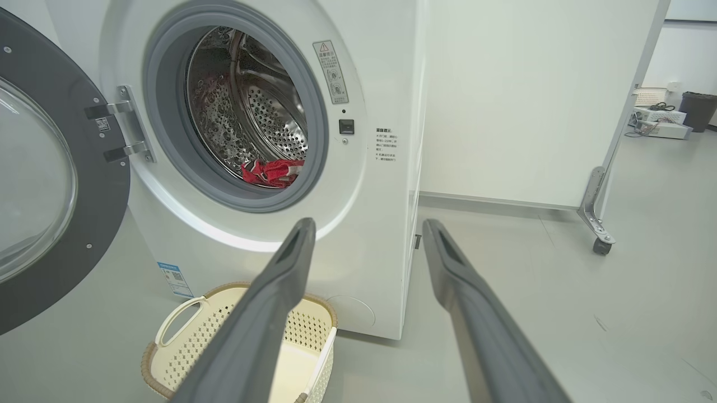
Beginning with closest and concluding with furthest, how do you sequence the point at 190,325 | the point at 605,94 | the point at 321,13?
the point at 321,13 → the point at 190,325 → the point at 605,94

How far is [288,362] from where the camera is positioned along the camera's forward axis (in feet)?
1.79

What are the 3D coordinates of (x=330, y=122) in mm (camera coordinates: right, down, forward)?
(-39, -149, 393)

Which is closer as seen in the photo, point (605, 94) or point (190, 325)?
point (190, 325)

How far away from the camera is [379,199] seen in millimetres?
418

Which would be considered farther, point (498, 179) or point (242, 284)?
point (498, 179)

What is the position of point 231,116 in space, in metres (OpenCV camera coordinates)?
(-0.355, -0.308, 0.763)

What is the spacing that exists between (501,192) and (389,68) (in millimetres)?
886

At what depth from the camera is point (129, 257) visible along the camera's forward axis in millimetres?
912

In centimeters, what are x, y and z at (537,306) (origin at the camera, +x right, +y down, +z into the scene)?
(46.0, 20.5, 69.2)

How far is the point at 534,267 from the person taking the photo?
824 millimetres

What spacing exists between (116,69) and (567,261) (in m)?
1.17

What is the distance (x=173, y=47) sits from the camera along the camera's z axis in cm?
38.4

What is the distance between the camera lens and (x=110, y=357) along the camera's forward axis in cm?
57.8

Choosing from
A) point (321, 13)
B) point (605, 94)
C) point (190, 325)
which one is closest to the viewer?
point (321, 13)

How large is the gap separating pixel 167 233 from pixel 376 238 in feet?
1.47

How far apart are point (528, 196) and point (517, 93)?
14.84 inches

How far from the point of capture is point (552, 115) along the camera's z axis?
0.88m

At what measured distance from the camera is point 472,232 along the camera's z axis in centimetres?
100.5

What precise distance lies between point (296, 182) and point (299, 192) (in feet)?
0.06

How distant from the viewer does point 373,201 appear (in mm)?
422

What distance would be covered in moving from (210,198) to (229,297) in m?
0.21

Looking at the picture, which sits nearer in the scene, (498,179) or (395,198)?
(395,198)
